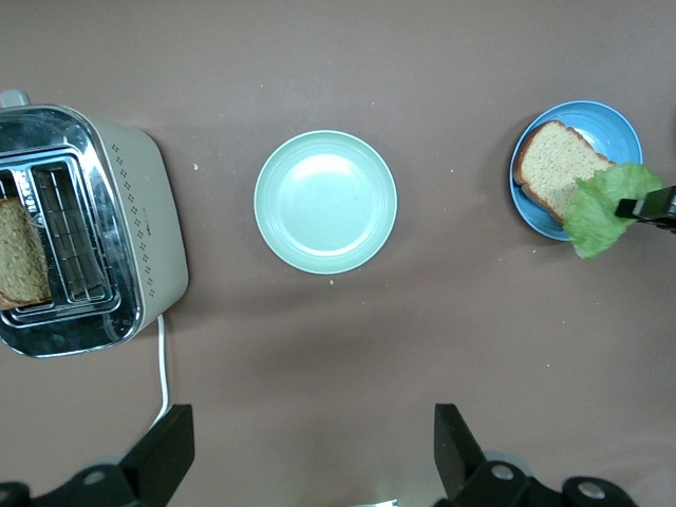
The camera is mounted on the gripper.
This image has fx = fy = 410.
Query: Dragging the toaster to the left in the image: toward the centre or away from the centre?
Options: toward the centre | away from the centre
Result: away from the centre
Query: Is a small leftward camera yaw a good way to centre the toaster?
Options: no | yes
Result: yes
